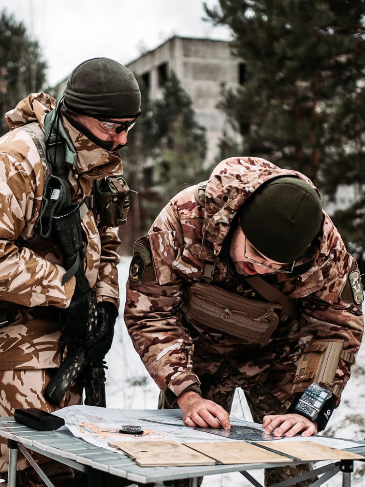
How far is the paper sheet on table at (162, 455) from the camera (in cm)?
163.7
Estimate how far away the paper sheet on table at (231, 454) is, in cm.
171.7
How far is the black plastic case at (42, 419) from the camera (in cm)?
189.7
